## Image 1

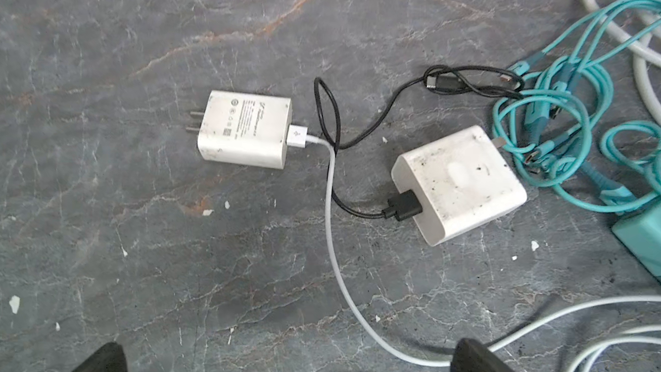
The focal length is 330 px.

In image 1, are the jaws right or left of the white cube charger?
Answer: Left
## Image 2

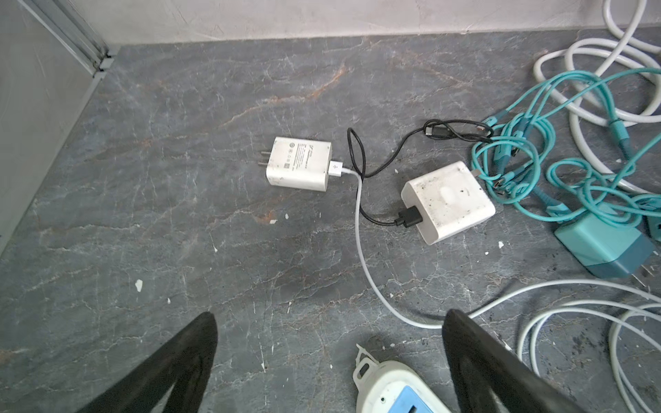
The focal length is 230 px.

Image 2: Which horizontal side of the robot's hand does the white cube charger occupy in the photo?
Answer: Right
